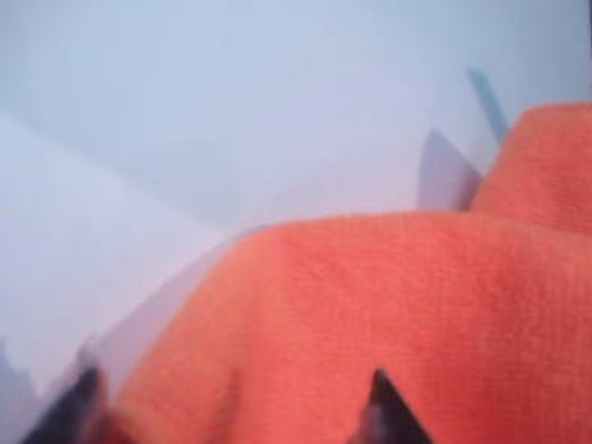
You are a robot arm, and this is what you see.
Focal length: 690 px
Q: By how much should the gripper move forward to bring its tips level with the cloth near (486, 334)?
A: around 0.048 m
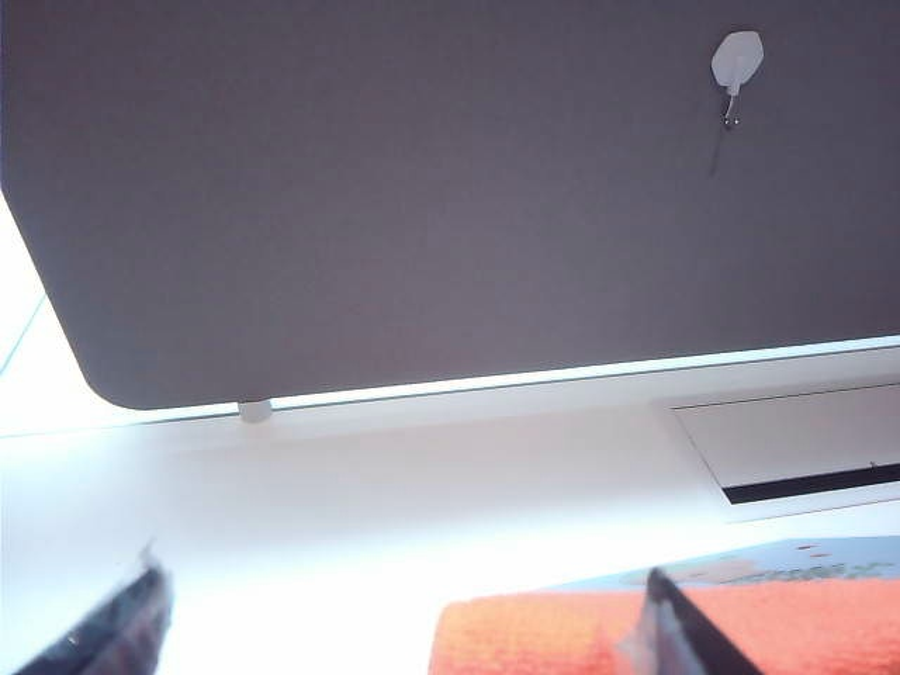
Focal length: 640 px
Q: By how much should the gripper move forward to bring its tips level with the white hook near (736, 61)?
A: around 0.339 m
